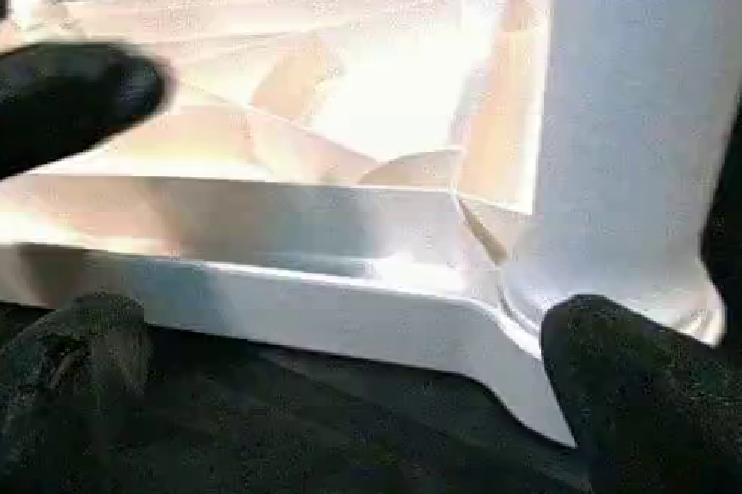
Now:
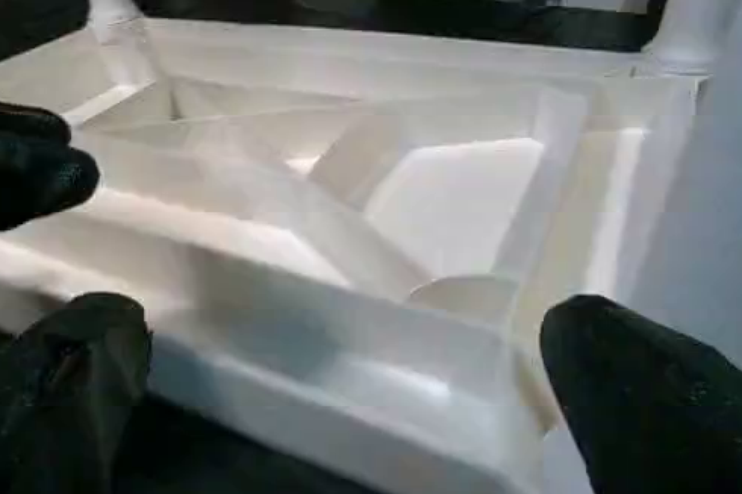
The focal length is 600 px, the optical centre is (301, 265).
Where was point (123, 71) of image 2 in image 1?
hidden
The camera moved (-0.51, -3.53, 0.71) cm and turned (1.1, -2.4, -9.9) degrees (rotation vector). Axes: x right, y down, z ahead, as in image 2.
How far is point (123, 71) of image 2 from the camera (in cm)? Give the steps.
Match in image 1: hidden, so can't triangulate
Depth by eye ≈ 48.7 cm
